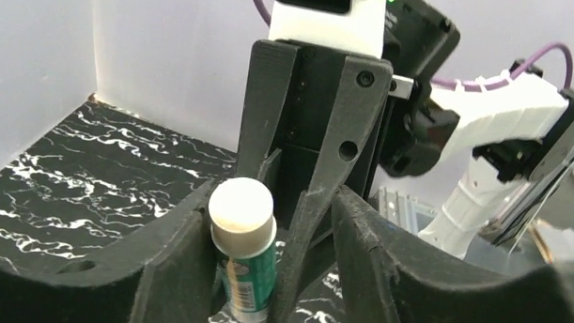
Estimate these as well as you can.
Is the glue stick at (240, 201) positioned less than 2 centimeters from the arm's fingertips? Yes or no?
no
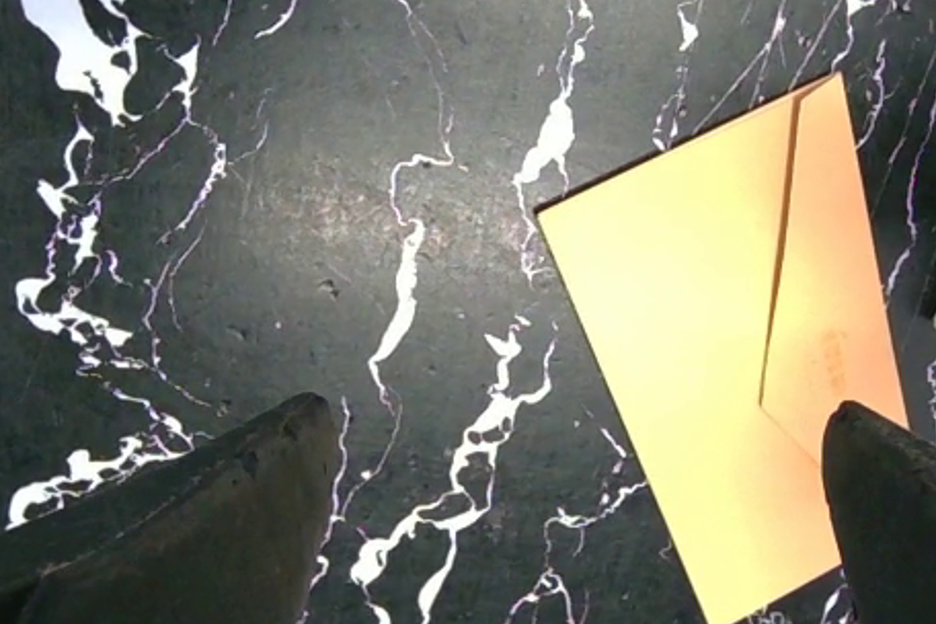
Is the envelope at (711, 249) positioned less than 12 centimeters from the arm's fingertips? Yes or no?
no
